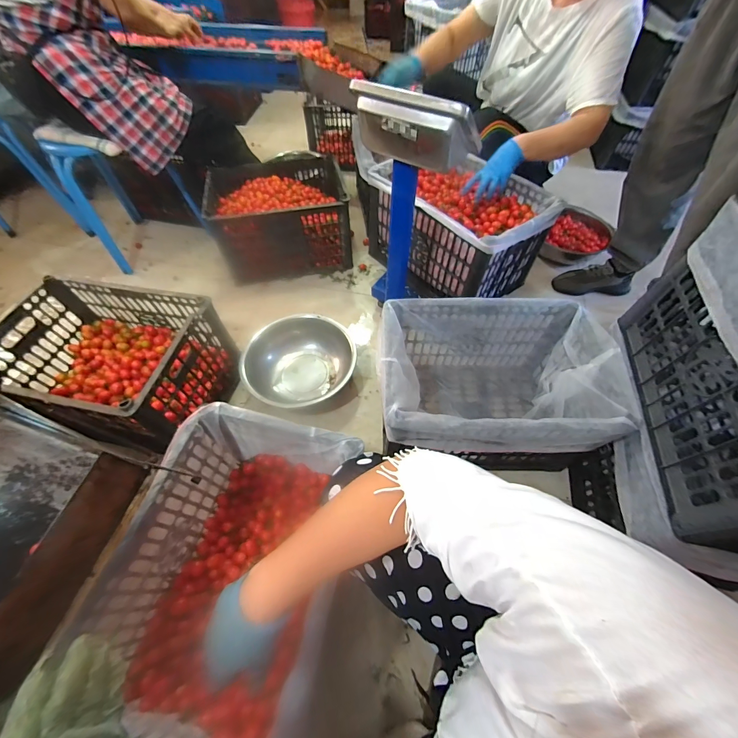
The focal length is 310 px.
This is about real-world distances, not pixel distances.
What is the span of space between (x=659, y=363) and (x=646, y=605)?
68.9 cm

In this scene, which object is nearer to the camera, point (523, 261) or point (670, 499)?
point (670, 499)

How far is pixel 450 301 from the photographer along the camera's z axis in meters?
0.777

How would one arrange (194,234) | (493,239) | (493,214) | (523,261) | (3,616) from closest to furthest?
1. (3,616)
2. (493,239)
3. (493,214)
4. (523,261)
5. (194,234)

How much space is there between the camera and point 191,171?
126.2 cm

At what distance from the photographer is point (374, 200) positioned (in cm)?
102.7

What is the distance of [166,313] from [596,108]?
126.9 cm

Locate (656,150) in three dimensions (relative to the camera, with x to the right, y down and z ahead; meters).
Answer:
(0.781, -0.594, 0.853)

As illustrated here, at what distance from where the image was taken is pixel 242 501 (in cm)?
72.4

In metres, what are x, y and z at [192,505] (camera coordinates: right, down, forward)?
(-0.356, 0.276, 0.635)

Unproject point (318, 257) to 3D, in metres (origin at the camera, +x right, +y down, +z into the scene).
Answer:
(-0.196, -0.433, 1.224)

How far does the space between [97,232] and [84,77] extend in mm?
469

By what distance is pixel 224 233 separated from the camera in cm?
105.1

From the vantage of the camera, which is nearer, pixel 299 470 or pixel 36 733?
pixel 36 733

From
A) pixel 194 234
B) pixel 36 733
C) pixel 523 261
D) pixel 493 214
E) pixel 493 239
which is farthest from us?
pixel 194 234

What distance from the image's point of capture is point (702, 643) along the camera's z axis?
0.132 m

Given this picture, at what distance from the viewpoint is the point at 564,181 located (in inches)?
62.91

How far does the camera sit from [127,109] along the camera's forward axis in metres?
0.944

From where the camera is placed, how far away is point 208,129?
1.174m

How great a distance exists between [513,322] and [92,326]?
48.07 inches

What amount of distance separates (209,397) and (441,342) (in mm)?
673

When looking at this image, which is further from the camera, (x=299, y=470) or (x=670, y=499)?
(x=299, y=470)

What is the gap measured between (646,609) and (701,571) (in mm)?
685
